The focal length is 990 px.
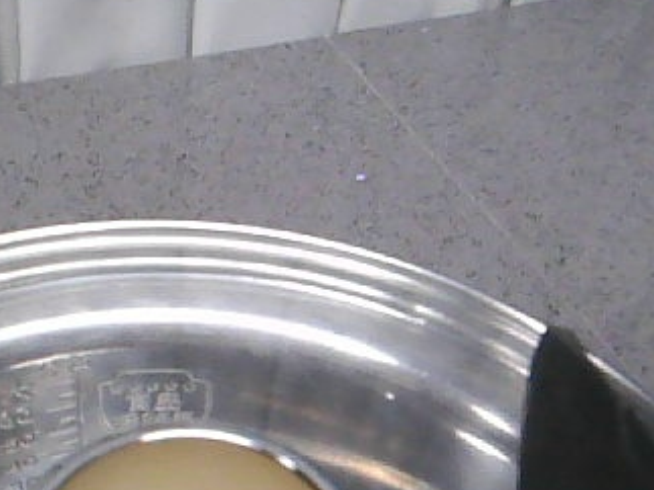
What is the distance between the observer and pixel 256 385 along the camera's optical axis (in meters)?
0.229

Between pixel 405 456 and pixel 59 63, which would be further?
pixel 59 63

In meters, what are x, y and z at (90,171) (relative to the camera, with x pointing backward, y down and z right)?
(-0.458, -0.035, -0.111)

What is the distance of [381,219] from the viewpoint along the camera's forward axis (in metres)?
0.461

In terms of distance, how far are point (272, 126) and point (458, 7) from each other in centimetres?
18.5

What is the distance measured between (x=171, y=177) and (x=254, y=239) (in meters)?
0.238

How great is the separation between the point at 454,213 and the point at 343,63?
13.4 cm

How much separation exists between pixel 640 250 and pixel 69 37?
299mm

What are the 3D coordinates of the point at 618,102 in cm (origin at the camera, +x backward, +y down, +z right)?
(-56.6, -8.0, 16.3)

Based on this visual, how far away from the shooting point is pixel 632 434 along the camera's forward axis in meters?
0.096

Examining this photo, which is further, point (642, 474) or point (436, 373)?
point (436, 373)

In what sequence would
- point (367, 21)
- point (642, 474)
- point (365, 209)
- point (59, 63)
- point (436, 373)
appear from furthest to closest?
1. point (367, 21)
2. point (59, 63)
3. point (365, 209)
4. point (436, 373)
5. point (642, 474)

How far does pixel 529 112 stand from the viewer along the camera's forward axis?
54.7cm

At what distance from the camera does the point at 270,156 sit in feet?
1.589

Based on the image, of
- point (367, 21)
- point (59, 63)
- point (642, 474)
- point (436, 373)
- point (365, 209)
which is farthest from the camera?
point (367, 21)

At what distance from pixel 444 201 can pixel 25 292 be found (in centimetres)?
29.1

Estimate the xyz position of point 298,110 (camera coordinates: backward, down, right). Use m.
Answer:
(-0.519, -0.071, -0.015)

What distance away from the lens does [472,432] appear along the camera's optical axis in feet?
0.715

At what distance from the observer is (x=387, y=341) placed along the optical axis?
0.222 metres

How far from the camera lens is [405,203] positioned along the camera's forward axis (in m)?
0.472

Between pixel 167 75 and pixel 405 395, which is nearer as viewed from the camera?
pixel 405 395

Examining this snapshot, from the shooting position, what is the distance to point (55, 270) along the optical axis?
219 mm

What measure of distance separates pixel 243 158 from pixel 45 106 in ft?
0.344
